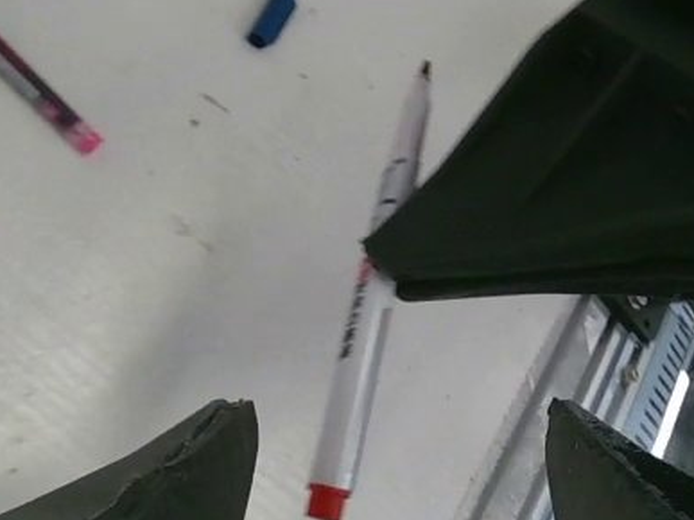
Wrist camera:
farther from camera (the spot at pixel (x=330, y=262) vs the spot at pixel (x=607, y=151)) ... the spot at pixel (x=330, y=262)
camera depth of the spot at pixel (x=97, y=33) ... 332 mm
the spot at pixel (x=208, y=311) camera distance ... 322 mm
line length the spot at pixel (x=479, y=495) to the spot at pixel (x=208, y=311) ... 180 mm
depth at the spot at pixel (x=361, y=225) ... 381 mm
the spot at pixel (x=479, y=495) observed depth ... 375 mm
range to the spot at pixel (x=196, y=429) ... 121 mm
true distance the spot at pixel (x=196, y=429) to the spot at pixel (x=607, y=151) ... 113 mm
